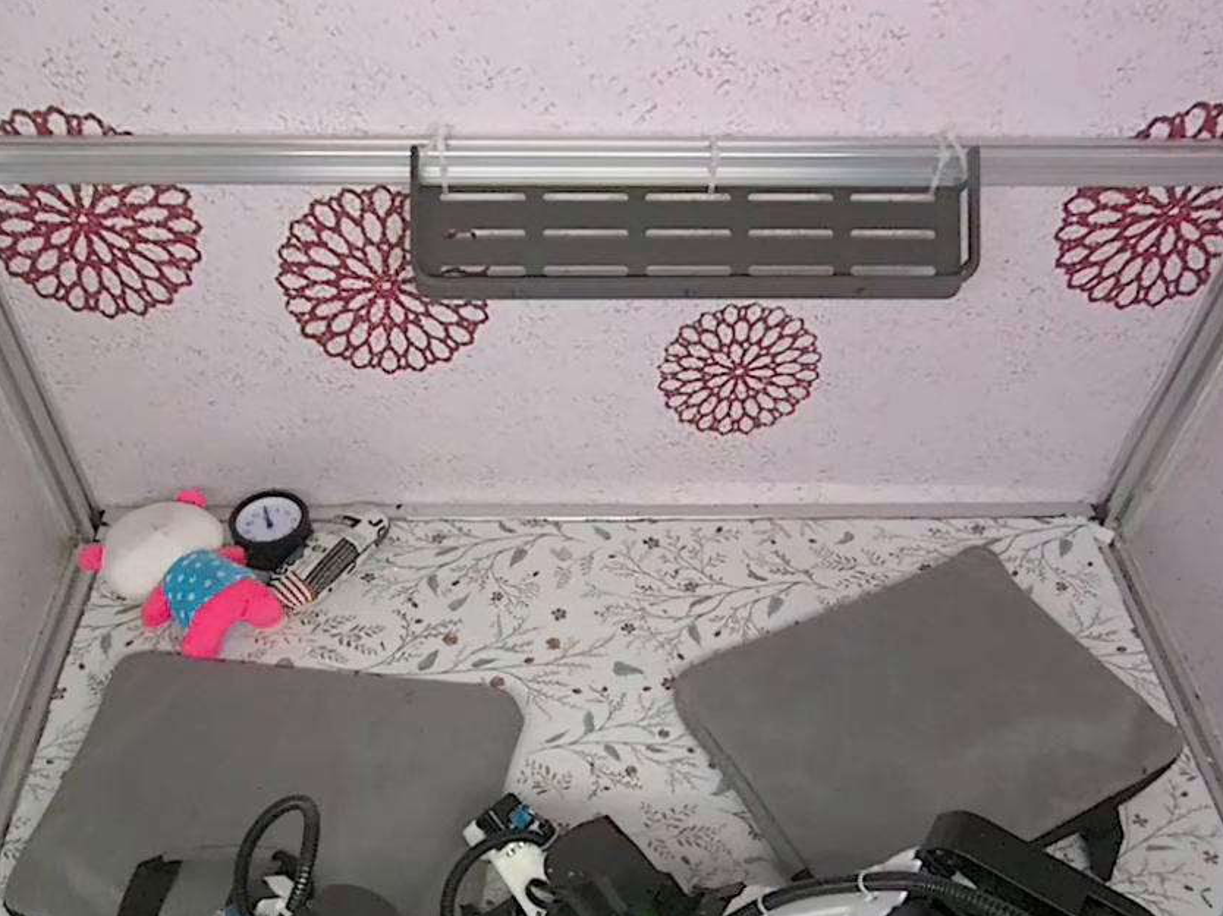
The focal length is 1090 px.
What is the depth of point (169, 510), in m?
1.159
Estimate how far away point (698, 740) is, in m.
1.034
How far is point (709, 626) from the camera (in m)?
1.140
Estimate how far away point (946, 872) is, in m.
0.564
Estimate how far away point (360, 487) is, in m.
1.258
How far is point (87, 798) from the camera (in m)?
0.972
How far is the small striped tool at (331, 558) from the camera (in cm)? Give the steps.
Actual span ≈ 14.8 cm
Endpoints: (277, 600), (385, 517)
Span in pixels = √((385 - 277)² + (600 - 517)²) = 136 px
Distance = focal length · actual span / span in pixels = 1090 · 14.8 / 136 = 118.6 cm
